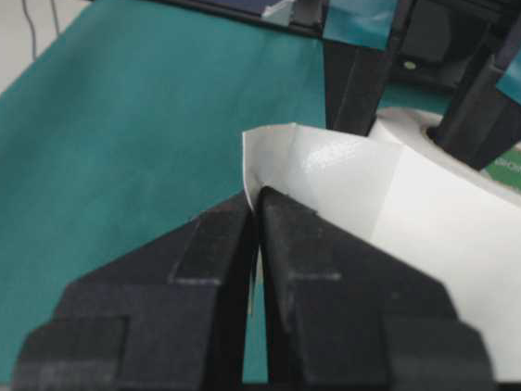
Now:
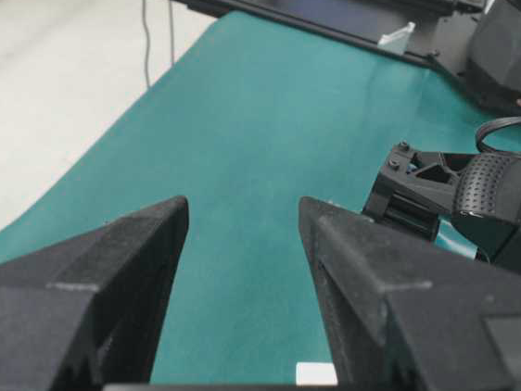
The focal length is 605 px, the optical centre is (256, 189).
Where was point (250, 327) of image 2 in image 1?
hidden
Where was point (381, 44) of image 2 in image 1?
[264, 15]
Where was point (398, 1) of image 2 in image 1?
out of view
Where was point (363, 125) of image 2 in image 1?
[249, 101]
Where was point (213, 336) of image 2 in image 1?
hidden
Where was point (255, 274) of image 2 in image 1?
hidden
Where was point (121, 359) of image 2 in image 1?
on the gripper
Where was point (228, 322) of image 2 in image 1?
hidden
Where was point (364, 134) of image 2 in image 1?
[250, 111]
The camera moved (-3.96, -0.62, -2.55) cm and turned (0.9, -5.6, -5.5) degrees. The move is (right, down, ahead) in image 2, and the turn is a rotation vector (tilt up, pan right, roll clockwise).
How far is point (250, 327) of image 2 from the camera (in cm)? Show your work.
In image 1: hidden, so can't triangulate
Estimated depth ≈ 33.5 cm
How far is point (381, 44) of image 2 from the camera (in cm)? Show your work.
In image 1: (264, 15)
Lens distortion: small
Corrected for the turn = (264, 15) rotated by (-0.9, 5.6, 5.5) degrees = (339, 28)
Shift in x = 339 − 381 = -42 px
Pixels from centre = 339 − 256 = 83 px
Depth = (focal length × move right − pixels from centre × move ahead) ÷ shift = (605 × (-3.96) − 83 × (-2.55)) ÷ (-42) = (-2395.8 − (-211.65)) ÷ (-42) = -2184.15 ÷ (-42) = 52.0 cm
